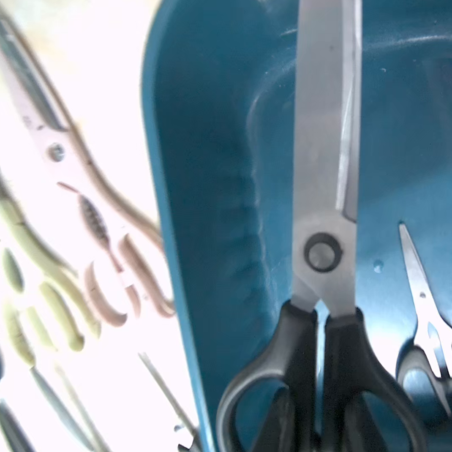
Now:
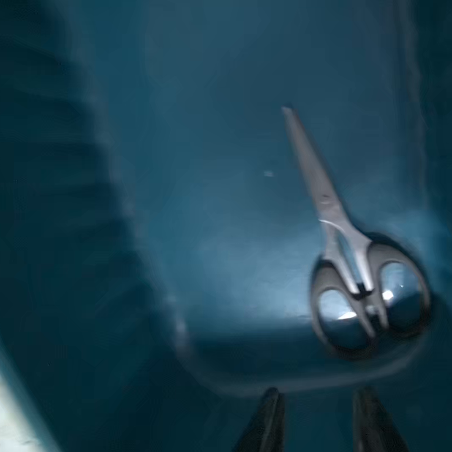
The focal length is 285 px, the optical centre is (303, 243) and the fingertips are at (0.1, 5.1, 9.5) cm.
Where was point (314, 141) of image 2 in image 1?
[420, 251]
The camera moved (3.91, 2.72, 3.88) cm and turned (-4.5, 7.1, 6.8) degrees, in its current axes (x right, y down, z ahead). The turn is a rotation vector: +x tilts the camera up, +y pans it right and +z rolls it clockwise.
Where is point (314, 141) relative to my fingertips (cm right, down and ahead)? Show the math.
Same point in image 1: (420, 251)
Lens distortion: small, but non-square pixels can throw off triangulation
Estimated depth ~ 12.5 cm
Right of the camera ~ 0.5 cm
Down from the camera ~ -4.2 cm
From the fingertips = (right, down, depth) - fingertips = (0.5, -4.2, 12.5) - (0.1, 5.1, 9.5) = (0.4, -9.3, 3.0) cm
Would the fingertips close on that exact spot? no
